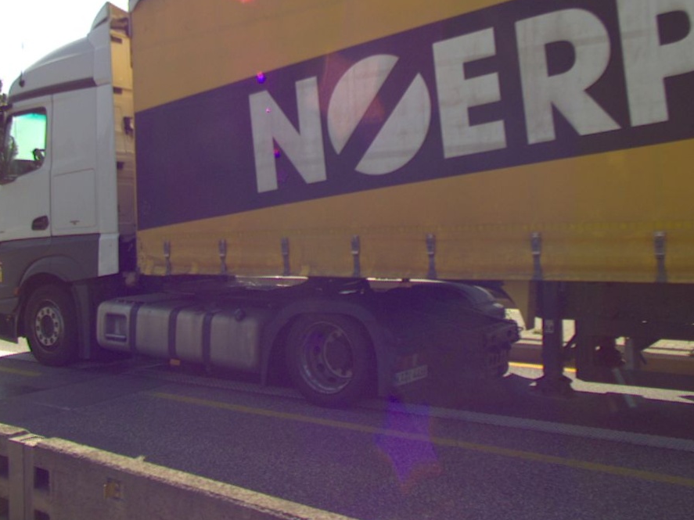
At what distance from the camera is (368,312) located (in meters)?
6.38

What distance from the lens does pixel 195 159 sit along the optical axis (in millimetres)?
7076

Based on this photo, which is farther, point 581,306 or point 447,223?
point 581,306

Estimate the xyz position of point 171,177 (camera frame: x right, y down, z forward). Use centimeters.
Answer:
(-167, -76, 727)

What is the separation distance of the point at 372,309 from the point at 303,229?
2.80 ft

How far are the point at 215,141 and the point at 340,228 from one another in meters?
1.82

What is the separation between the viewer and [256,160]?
8.16m

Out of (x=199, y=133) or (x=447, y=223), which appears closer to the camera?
(x=447, y=223)

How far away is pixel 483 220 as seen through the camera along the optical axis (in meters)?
5.65

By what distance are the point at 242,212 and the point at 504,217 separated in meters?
3.20

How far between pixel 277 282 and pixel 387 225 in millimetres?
2583

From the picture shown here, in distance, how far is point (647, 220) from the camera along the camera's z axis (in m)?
5.09

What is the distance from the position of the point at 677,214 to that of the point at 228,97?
4516 mm

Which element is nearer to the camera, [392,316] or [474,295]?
[392,316]

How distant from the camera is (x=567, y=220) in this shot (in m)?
5.35

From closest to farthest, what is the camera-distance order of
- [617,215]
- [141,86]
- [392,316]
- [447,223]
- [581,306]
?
[617,215]
[447,223]
[392,316]
[581,306]
[141,86]

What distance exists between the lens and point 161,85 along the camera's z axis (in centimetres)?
733

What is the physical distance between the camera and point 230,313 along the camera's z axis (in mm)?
7037

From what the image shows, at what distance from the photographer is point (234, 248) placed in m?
7.95

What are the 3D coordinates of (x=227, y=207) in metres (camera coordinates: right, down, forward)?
(-1.20, -0.51, 7.71)

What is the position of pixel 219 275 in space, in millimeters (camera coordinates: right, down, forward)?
(-1252, 146, 7562)

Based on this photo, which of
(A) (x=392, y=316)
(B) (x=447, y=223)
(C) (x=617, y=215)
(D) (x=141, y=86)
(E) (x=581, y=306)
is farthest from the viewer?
(D) (x=141, y=86)

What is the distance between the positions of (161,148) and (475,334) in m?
3.44
